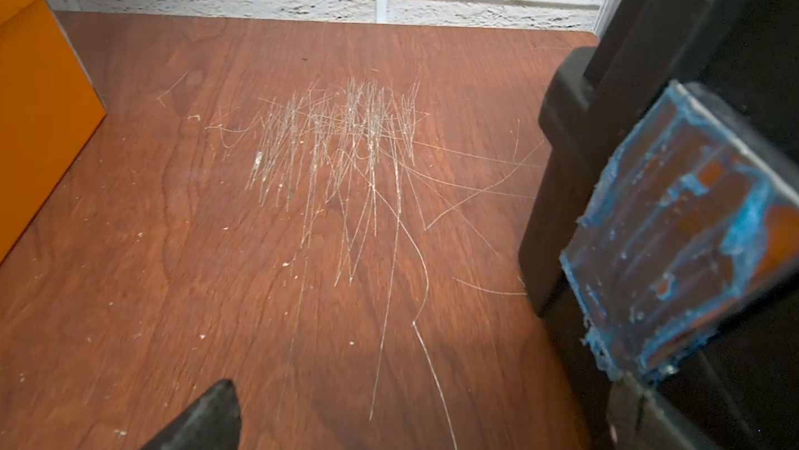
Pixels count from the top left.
If the hand keeps moving straight where it points, how far until the fingertips are level with the orange shoebox located at x=4, y=104? Round it. Don't use digits.
Answer: eleven centimetres
Could you work out how far sideways the hand has to go to line up with the orange shoebox located at x=4, y=104? Round it. Don't use digits.
Answer: left: twenty-one centimetres
how far up or down should you move the gripper, in its own frame, to line up on the orange shoebox located at x=4, y=104? Round it. Don't use digits.
Answer: up: four centimetres
